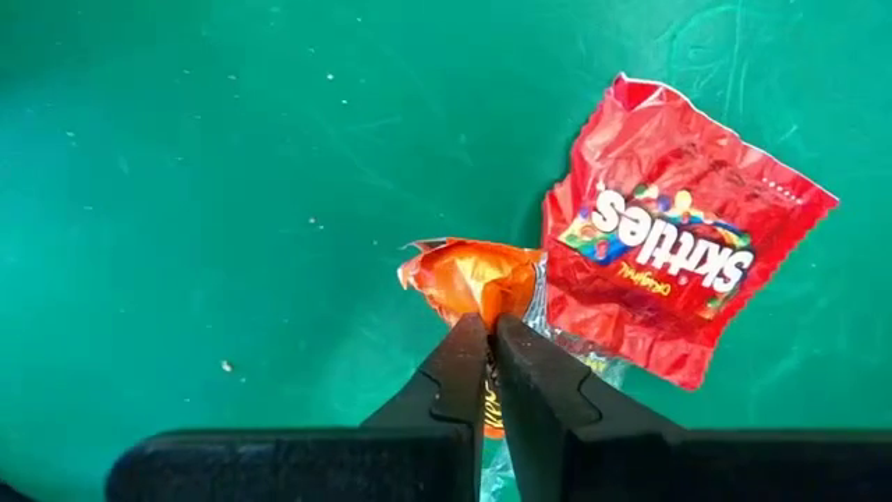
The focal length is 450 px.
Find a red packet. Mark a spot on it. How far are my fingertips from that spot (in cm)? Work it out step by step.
Where the fingertips would meet: pixel (492, 334), depth ≈ 11.0 cm
Red packet: pixel (683, 211), depth ≈ 13.1 cm
Forward = object depth - fingertip depth = 13.1 - 11.0 = 2.1 cm
Right of the fingertips ≈ 5.8 cm
Down from the fingertips ≈ -3.2 cm
Total distance = √(forward² + right² + down²) = √(2.1² + 5.8² + (-3.2)²) = 6.9 cm
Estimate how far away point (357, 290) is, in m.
0.152
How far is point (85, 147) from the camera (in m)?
0.139
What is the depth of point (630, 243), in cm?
13.1
